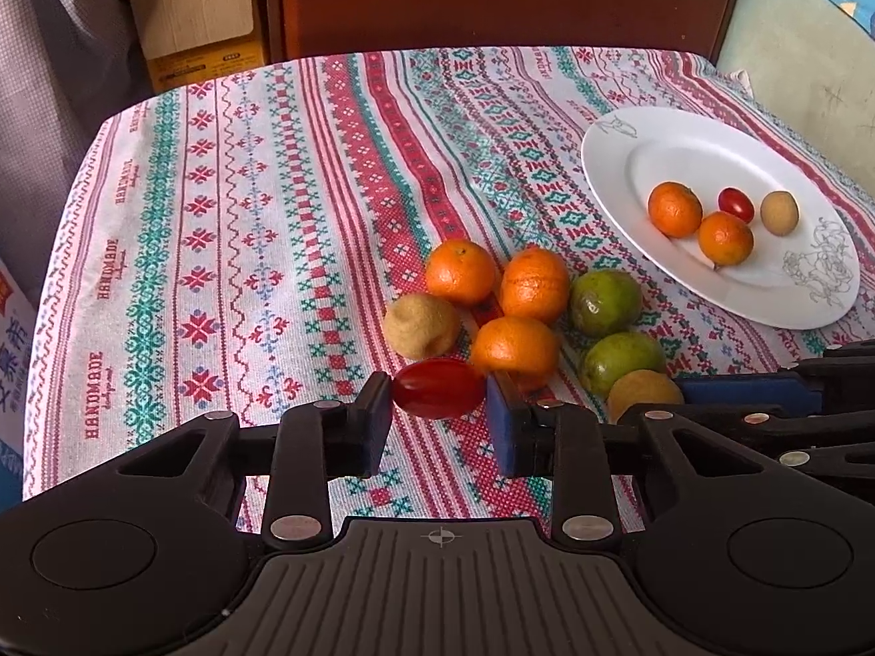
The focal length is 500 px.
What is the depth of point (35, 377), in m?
0.16
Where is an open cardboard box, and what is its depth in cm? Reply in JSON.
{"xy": [201, 16], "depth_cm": 39.7}
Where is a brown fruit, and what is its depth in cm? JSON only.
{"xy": [420, 327], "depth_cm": 18.2}
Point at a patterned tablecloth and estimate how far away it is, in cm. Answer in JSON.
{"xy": [229, 229], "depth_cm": 23.5}
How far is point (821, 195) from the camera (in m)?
0.29
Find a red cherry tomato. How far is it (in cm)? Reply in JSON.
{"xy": [435, 388], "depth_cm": 15.0}
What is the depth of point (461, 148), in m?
0.29
